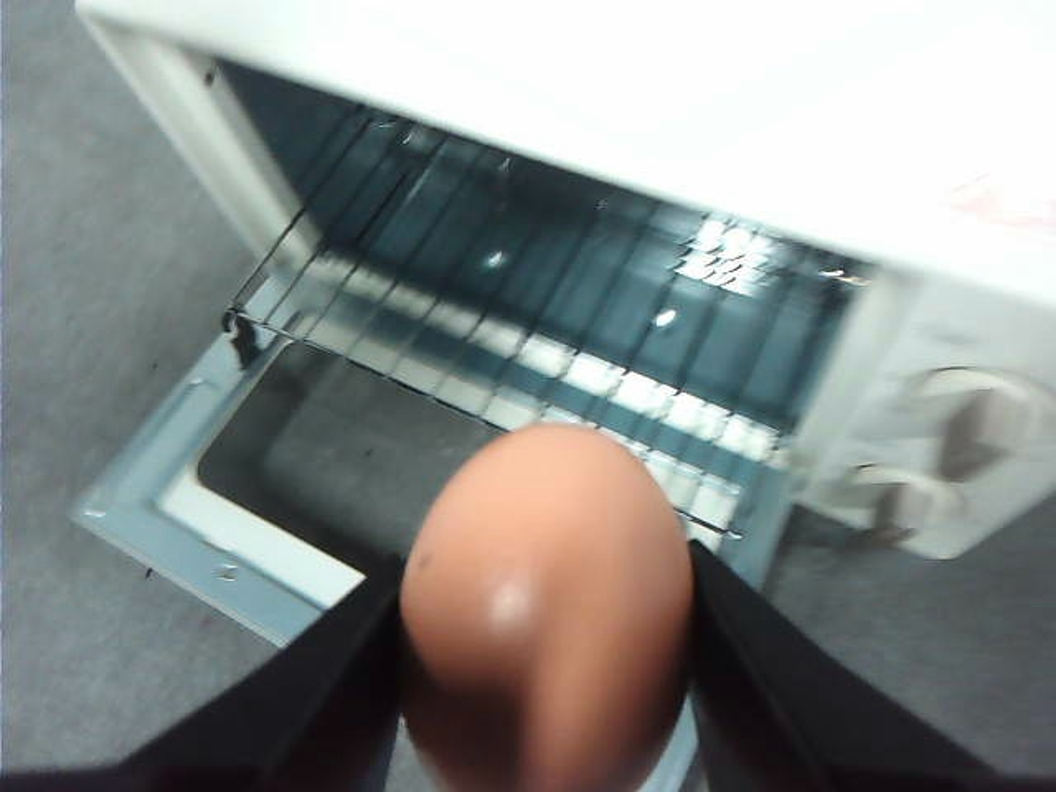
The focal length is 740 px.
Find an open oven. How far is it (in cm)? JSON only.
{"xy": [660, 116], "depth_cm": 20.8}
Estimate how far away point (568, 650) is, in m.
0.088
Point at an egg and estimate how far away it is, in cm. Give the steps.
Pixel: (545, 612)
Edge pixels: (401, 607), (692, 607)
Apparent size = 692 - 401 = 291 px
Physical size ≈ 3.8 cm
Distance = focal length · physical size / apparent size = 740 · 3.8 / 291 = 9.7 cm
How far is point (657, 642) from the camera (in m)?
0.092
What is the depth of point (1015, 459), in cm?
22.6
